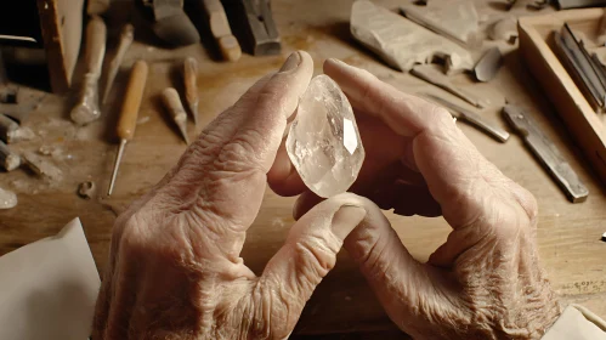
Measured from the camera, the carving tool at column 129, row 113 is 103.6 centimeters away.
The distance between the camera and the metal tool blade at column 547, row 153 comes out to 103.3 centimeters.
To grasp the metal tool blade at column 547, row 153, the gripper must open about 2.1 centimeters.
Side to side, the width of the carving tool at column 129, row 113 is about 1.8 centimeters.
